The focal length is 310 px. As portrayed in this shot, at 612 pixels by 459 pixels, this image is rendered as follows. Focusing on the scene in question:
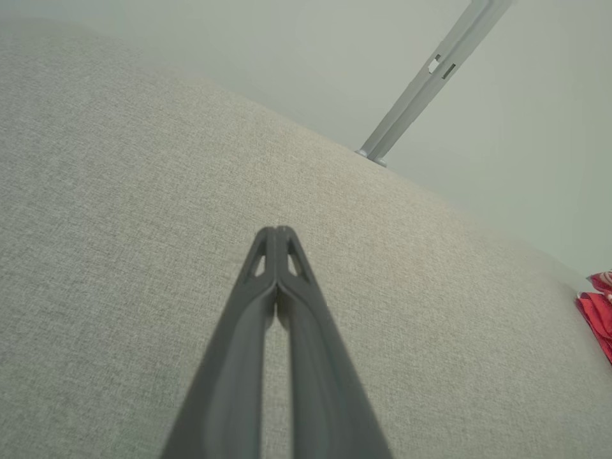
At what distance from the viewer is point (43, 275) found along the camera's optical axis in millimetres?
147

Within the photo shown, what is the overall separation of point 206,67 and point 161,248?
58.5 centimetres

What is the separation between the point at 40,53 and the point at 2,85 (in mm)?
69

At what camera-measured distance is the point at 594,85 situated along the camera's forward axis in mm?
690

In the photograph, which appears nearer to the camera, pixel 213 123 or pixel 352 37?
pixel 213 123

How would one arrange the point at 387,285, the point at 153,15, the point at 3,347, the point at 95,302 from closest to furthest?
the point at 3,347
the point at 95,302
the point at 387,285
the point at 153,15

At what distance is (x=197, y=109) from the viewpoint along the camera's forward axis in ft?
1.018

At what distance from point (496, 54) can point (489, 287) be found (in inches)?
20.68

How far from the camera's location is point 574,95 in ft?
2.324

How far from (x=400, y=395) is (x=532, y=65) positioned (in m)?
0.740

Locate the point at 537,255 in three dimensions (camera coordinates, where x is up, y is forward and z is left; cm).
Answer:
(-4.1, 53.5, -36.6)

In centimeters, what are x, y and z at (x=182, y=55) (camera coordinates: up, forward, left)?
(36.5, 61.2, 25.7)

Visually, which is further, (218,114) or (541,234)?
(541,234)

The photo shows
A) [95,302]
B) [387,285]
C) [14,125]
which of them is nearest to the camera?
[95,302]

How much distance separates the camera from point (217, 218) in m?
0.229

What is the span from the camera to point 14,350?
0.125 m

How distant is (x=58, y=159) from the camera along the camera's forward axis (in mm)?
191

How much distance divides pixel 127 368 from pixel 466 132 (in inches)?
32.74

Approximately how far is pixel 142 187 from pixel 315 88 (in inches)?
22.53

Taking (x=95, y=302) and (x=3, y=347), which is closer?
(x=3, y=347)

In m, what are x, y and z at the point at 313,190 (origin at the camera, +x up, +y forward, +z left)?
(0.039, 0.316, -0.007)

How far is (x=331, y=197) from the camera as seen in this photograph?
1.059 ft

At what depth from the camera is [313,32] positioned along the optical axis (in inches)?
23.82
